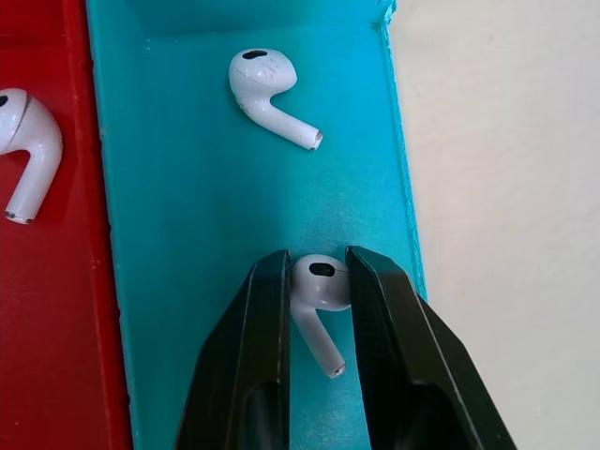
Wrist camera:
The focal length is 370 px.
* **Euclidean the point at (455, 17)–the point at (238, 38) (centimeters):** 7.2
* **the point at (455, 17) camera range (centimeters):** 12.0
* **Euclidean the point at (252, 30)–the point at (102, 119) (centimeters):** 5.6
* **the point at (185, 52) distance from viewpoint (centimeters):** 11.4
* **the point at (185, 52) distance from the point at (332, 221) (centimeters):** 7.0
